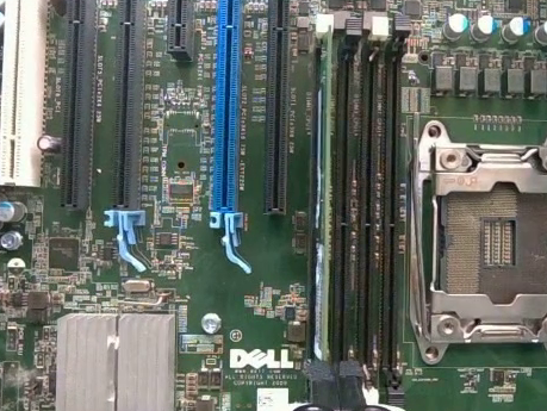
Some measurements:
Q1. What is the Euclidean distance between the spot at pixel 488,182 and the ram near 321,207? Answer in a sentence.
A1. distance from the spot at pixel 488,182 to the ram near 321,207 is roughly 7.2 centimeters

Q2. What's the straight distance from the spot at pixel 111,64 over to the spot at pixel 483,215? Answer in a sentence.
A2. A straight line from the spot at pixel 111,64 to the spot at pixel 483,215 would be 17.1 centimeters long.

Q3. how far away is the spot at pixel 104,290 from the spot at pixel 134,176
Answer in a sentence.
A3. The direct distance between the spot at pixel 134,176 and the spot at pixel 104,290 works out to 4.9 centimeters.

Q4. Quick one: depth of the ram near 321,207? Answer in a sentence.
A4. The distance from the camera to the ram near 321,207 comes out to 18.2 centimeters.

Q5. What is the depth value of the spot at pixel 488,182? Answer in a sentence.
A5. Along the camera's viewing axis, the spot at pixel 488,182 is 19.0 centimeters out.

